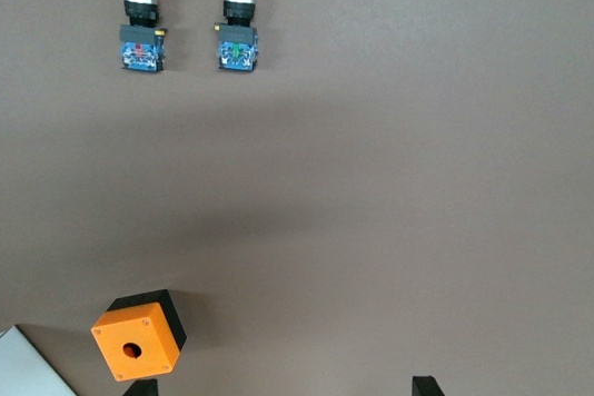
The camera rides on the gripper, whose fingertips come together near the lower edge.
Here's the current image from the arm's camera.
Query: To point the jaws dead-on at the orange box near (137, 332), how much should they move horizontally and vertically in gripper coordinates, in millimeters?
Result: Left: 186 millimeters / down: 94 millimeters
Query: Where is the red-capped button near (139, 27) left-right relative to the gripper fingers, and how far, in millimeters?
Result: Left: 150 millimeters
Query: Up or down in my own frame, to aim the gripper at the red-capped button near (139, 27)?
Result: Up
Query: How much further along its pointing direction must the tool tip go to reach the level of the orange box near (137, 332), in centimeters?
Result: 31.4 centimeters
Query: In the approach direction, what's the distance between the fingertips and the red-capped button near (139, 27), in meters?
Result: 0.263 meters
